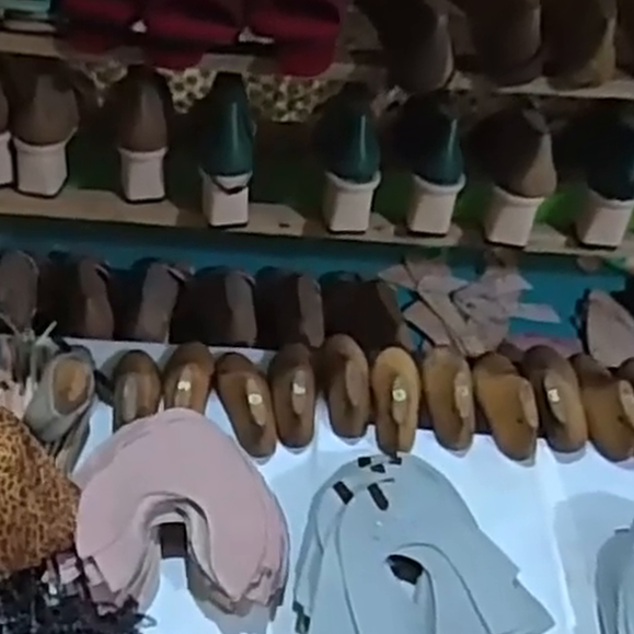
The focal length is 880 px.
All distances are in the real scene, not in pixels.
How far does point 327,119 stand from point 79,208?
1.007 feet

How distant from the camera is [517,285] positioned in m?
1.372

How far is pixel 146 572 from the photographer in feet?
2.482

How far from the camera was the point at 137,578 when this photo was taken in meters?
0.748

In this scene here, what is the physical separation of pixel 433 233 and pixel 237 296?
0.257 metres

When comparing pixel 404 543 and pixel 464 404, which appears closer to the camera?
pixel 404 543

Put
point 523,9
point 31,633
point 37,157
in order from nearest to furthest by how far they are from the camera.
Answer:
point 31,633
point 523,9
point 37,157

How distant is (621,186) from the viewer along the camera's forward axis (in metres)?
0.993

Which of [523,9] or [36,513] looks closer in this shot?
[36,513]

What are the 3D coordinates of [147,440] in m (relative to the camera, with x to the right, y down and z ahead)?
(-0.159, 0.116, 0.804)

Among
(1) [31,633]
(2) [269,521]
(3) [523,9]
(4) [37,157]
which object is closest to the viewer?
(1) [31,633]

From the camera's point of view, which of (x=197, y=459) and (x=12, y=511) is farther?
(x=197, y=459)

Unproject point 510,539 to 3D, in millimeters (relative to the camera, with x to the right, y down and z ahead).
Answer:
(182, 213, 856)

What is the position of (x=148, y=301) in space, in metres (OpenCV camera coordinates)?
(-0.211, -0.019, 1.078)

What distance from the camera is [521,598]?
31.57 inches

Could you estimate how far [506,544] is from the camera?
0.850 meters

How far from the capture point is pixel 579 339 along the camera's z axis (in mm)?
1282

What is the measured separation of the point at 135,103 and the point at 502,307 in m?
0.637

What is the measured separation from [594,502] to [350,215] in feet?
1.268

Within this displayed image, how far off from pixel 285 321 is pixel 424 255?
35.0cm

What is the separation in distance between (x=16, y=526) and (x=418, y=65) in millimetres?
548

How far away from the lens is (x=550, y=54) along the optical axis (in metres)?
0.880

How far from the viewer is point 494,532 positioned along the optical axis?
85.7 cm
